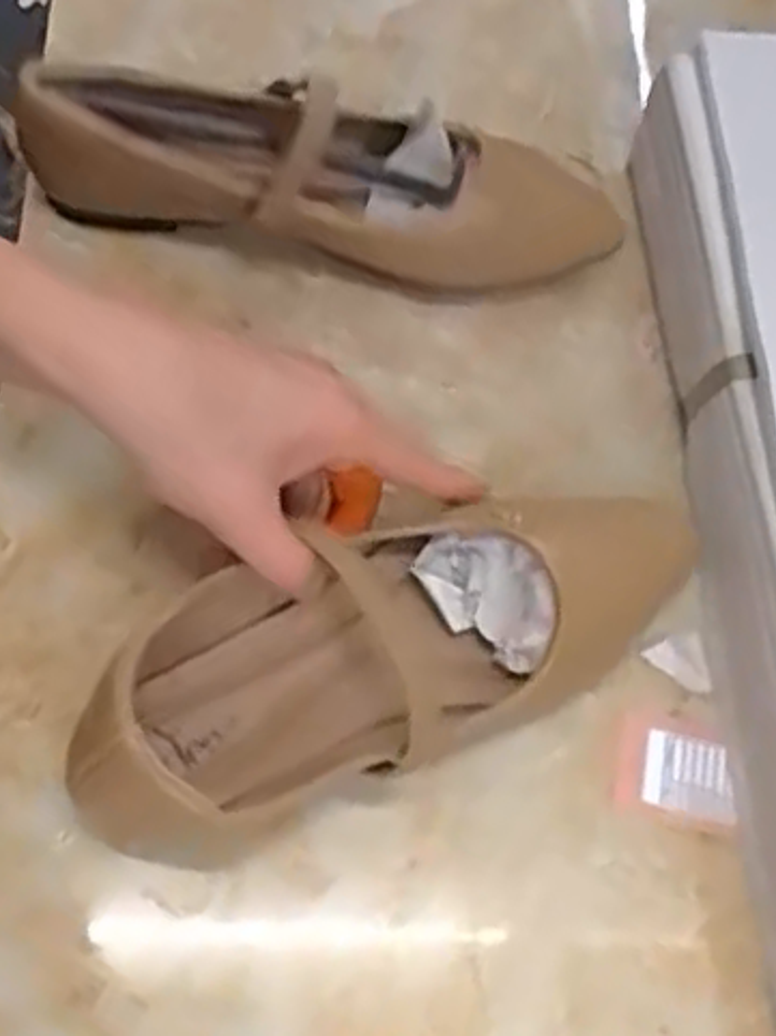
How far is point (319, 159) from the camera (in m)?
0.49
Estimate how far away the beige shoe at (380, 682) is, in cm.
44.3
